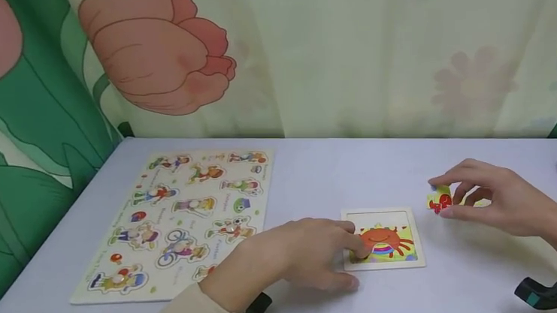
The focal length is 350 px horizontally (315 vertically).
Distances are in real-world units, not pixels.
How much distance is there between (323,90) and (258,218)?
267 millimetres

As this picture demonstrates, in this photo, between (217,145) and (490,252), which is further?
(217,145)

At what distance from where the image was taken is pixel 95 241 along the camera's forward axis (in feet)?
1.81

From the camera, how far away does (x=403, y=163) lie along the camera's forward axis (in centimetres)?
59.3

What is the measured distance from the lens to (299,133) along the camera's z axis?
692mm

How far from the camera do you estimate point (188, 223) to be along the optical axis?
21.71 inches

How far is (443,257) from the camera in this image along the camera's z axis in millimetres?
433

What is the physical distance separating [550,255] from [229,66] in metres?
0.59

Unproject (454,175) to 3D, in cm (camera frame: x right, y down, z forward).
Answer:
(22.5, 2.6, 41.9)

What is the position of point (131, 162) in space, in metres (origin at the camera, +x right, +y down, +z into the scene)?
(-0.251, 0.012, 0.678)

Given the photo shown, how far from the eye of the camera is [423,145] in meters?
0.63

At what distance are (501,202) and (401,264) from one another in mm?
157

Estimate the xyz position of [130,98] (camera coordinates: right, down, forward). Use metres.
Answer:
(-0.246, -0.109, 0.667)

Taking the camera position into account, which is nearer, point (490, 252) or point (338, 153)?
point (490, 252)

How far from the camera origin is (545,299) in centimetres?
31.0

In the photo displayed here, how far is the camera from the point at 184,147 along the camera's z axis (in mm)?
698

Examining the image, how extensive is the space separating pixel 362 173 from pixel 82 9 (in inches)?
19.00

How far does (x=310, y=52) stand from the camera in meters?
0.57

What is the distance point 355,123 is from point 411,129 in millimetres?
111

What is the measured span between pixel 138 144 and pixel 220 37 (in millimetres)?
282
